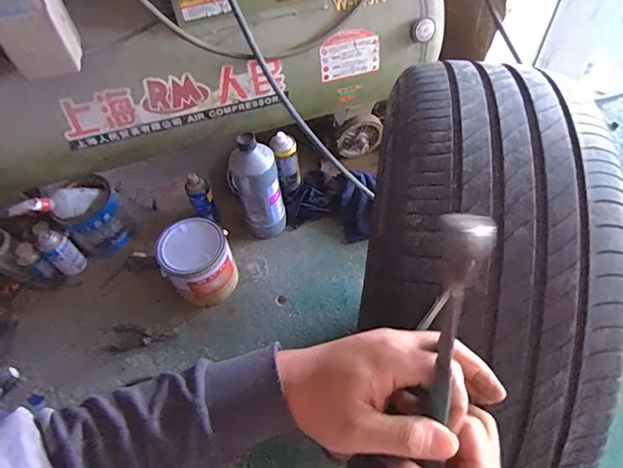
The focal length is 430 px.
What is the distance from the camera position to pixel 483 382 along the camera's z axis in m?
0.320

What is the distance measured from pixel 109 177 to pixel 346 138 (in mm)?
703

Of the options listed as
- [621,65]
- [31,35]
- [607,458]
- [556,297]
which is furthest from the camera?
[621,65]

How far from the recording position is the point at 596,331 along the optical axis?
35.4cm

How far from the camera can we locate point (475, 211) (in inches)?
14.75

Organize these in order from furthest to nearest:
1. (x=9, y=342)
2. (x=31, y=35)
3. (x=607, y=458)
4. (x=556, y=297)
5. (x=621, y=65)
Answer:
(x=621, y=65)
(x=9, y=342)
(x=607, y=458)
(x=31, y=35)
(x=556, y=297)

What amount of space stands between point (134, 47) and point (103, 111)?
0.485 feet

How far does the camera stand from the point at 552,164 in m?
0.387

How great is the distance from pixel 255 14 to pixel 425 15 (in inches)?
15.11

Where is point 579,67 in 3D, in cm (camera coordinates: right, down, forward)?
(81.1, -50.4, 132.7)

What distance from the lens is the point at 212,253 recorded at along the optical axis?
0.982m

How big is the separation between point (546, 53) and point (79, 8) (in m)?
1.200

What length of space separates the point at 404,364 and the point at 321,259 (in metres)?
0.813

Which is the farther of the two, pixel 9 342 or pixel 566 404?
pixel 9 342

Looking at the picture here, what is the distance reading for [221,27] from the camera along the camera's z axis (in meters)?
0.887

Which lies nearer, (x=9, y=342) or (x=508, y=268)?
(x=508, y=268)

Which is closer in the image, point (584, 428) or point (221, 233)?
point (584, 428)

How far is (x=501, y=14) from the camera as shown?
1.091m

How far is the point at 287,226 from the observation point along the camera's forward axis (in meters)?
1.158

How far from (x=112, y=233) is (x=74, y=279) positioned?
0.163 m

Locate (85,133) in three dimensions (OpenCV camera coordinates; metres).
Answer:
(-0.482, -0.215, 0.923)

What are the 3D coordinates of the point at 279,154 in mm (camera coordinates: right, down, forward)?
(-78, -192, 1055)

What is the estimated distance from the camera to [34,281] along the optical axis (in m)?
1.106
